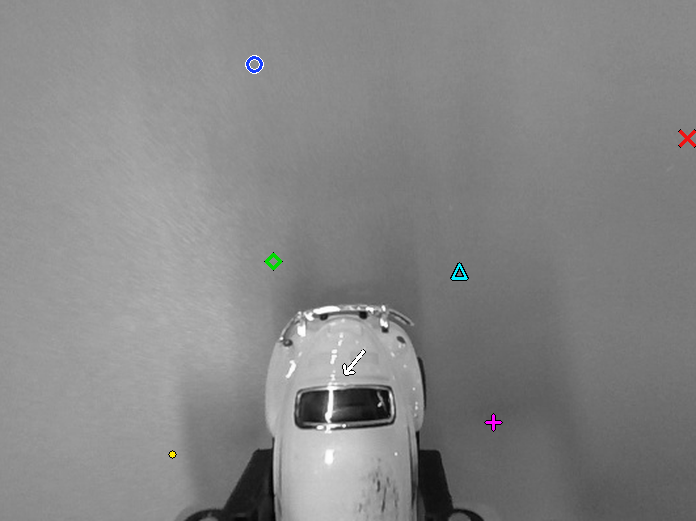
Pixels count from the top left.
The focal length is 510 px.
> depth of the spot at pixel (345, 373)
13.1 cm.
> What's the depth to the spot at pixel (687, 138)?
22.0 cm.
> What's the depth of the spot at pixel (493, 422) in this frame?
20.4 cm.
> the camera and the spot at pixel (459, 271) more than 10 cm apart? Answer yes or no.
Yes.
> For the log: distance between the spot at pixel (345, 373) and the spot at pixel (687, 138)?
19.6 cm.
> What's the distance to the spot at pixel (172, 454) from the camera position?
19.1 cm.
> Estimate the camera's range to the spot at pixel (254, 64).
20.3 cm.
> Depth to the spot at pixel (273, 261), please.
19.9 cm.
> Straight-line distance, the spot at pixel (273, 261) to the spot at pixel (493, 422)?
11.1 cm.
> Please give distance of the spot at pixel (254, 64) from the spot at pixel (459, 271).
11.5 cm.
